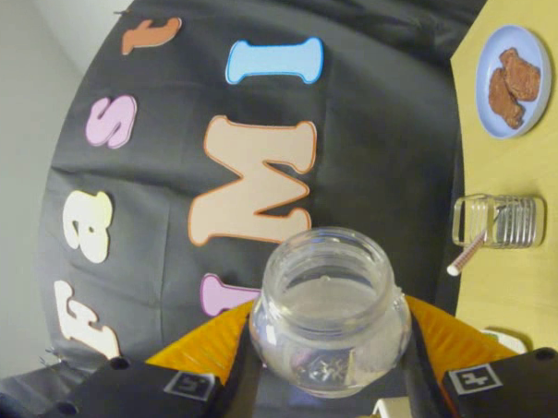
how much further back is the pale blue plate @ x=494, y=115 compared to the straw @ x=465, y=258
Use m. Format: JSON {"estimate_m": 0.127}
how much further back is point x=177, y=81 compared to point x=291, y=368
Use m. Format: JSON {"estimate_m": 0.765}
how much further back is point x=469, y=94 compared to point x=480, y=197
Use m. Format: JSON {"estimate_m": 0.230}
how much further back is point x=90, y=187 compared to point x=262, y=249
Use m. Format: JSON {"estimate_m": 0.157}
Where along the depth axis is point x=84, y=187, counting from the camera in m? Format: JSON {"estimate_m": 0.863}
